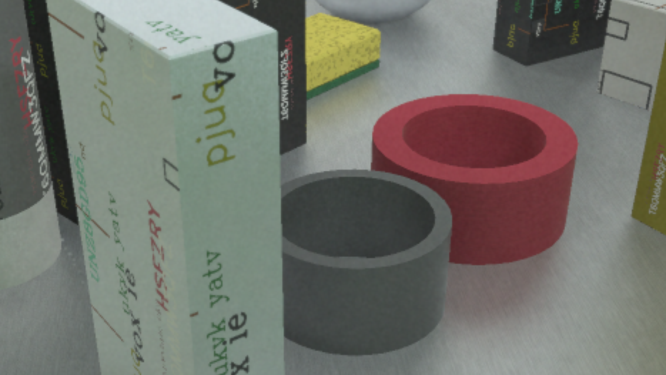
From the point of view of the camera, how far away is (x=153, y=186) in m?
0.33

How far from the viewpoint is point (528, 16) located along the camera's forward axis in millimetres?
747

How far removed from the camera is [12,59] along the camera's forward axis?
0.47m

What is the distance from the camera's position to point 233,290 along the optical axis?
0.34 meters

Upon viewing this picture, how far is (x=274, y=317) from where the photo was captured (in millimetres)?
363

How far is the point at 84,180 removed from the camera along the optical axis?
38.5 centimetres
